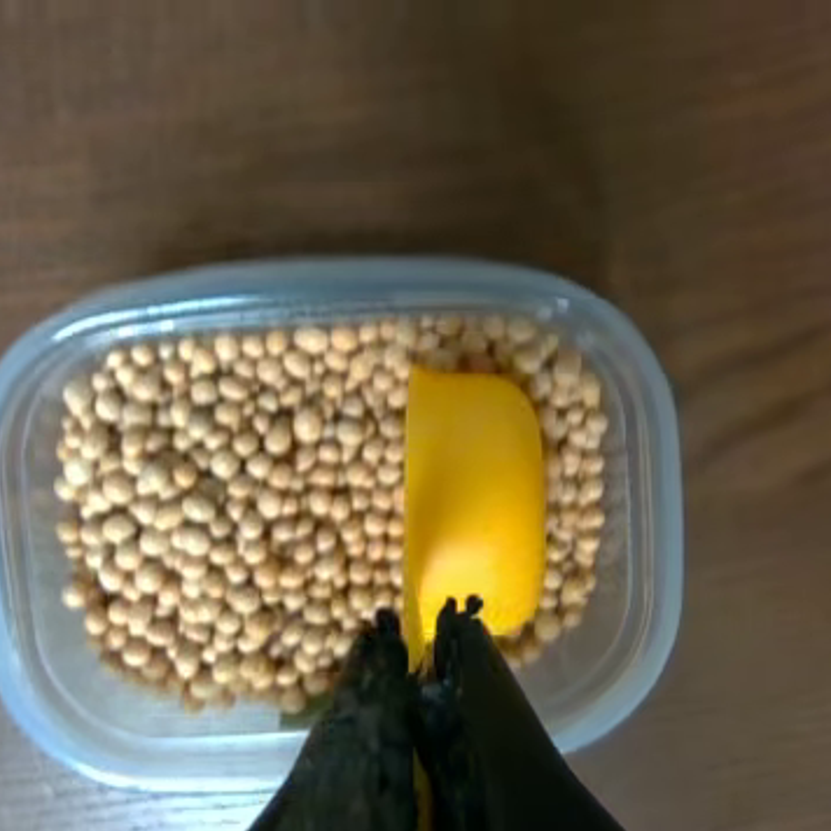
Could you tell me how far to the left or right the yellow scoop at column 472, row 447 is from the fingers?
Right by 1.6 cm
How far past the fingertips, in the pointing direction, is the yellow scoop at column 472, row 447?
8.0 cm
